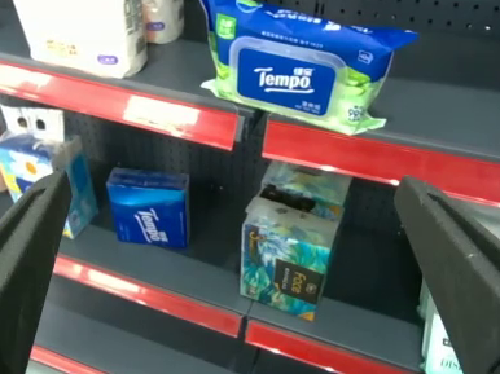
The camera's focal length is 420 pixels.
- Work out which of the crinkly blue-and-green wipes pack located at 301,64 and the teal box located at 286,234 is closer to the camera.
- The crinkly blue-and-green wipes pack
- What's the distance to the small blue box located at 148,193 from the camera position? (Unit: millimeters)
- 777 mm
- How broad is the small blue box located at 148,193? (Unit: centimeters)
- 15.0 cm
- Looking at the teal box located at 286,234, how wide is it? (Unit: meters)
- 0.133 m
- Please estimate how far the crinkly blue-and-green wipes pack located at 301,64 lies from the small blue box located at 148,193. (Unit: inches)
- 17.4 in
